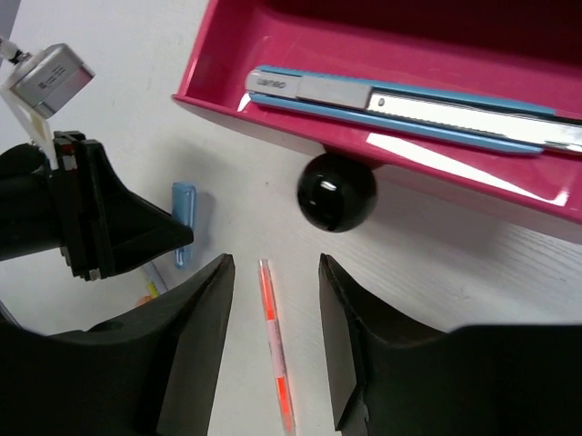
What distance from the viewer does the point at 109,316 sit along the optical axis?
0.418m

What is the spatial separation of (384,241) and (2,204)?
0.854ft

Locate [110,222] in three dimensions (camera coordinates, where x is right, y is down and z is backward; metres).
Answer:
(-0.134, -0.001, -0.262)

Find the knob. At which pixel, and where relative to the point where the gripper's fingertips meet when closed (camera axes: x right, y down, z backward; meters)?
[336, 192], offset (0.022, -0.028, 0.024)

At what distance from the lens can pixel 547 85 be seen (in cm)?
12.1

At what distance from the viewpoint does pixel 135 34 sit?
435mm

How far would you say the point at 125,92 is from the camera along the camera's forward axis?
1.428 ft

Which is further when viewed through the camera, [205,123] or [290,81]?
[205,123]

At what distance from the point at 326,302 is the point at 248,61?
124mm

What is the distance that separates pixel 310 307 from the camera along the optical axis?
300 mm

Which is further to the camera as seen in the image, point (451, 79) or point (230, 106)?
point (230, 106)

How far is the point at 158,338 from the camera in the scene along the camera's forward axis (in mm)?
67

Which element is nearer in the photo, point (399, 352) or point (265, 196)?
point (399, 352)

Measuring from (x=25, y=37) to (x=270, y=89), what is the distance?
0.618 metres

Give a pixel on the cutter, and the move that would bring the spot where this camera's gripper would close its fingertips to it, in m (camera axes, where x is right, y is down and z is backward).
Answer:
(409, 104), offset (0.051, -0.061, 0.016)

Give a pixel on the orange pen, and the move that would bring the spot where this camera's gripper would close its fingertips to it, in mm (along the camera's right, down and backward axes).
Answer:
(273, 337), offset (-9, 82, -159)

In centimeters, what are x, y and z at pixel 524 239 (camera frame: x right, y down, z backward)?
(15.4, 1.1, -23.3)

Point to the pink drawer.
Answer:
(509,186)

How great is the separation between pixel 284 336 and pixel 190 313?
0.775 feet

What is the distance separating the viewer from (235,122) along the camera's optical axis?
151 mm

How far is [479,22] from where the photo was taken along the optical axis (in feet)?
0.407
